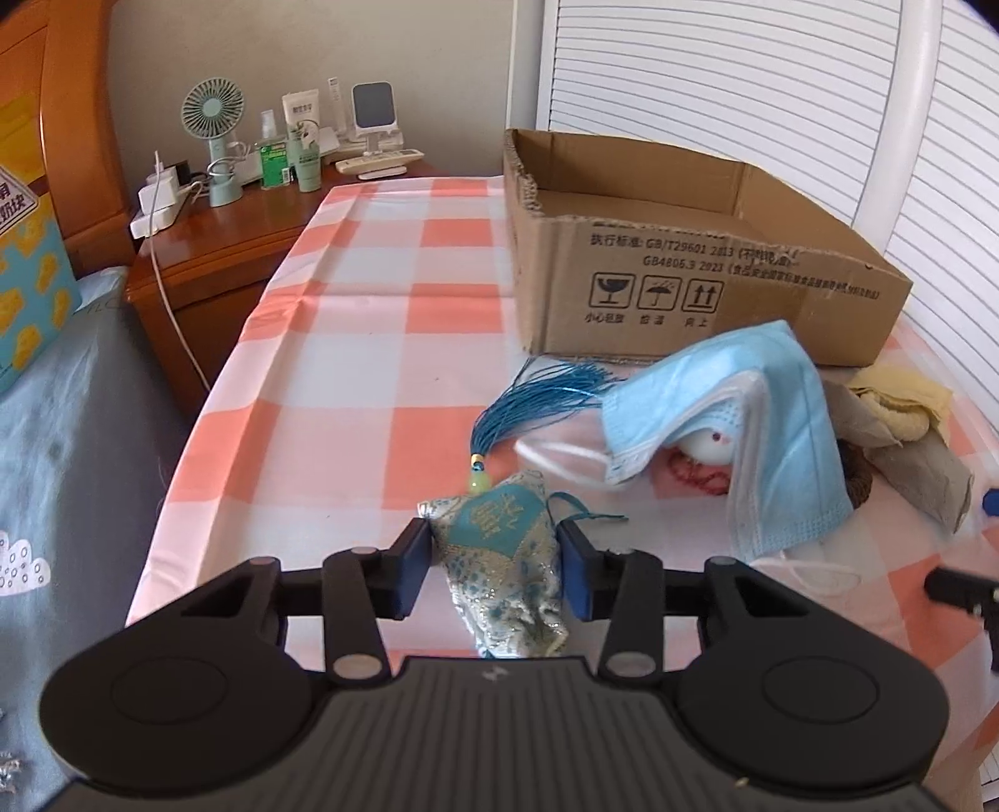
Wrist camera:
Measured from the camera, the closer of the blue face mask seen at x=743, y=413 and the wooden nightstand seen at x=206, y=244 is the blue face mask.
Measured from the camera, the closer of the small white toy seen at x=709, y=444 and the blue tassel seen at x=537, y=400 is the small white toy.
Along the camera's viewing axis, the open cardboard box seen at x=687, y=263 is 7.6 in out.
